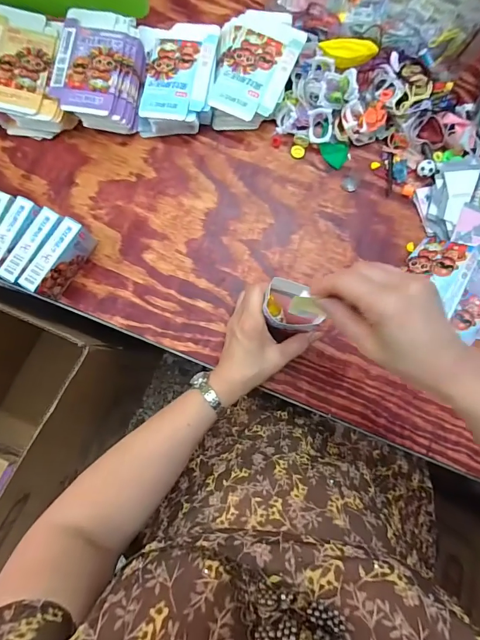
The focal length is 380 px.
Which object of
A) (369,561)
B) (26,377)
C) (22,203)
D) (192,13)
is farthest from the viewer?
(26,377)

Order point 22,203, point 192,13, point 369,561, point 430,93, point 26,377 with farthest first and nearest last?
point 26,377, point 192,13, point 430,93, point 22,203, point 369,561

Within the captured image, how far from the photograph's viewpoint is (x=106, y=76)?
0.467 metres

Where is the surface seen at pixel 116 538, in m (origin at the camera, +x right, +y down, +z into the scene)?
(-0.108, 0.189, 0.335)

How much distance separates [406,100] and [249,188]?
0.232 metres

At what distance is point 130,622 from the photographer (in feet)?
0.692

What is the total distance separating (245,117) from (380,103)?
0.588ft

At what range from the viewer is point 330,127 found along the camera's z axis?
498 mm

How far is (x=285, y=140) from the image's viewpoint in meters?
0.521

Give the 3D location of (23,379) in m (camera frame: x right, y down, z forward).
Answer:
(-0.596, 0.161, 1.042)

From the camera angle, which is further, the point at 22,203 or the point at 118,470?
the point at 22,203

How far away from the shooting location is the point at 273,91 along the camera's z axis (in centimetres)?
48.8

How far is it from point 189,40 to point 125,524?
0.583 m

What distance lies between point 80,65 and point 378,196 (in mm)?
426

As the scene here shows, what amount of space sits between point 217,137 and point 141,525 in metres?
0.479

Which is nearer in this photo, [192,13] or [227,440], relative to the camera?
[227,440]

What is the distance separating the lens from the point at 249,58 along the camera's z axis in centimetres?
49.0

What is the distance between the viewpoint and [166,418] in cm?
39.0

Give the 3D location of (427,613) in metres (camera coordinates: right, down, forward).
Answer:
(0.107, 0.168, 0.225)

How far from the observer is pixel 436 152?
528 mm

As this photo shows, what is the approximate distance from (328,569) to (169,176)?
0.465 m

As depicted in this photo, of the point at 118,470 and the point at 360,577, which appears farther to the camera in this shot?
the point at 118,470

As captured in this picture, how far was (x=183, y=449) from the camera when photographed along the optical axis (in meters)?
0.392
